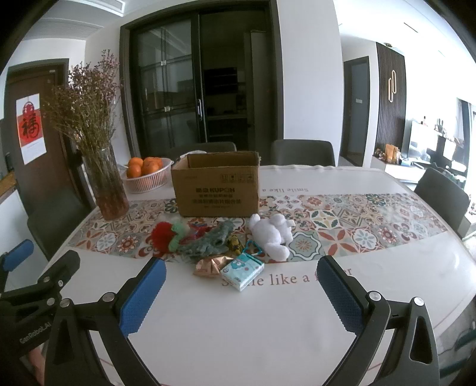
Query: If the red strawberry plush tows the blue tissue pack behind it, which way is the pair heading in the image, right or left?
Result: left
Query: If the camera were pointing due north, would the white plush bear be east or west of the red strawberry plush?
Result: east
